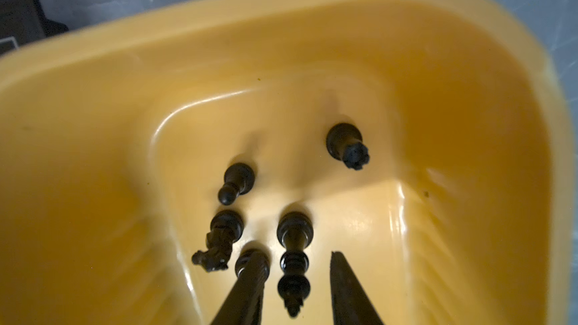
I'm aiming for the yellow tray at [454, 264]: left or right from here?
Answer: Right.
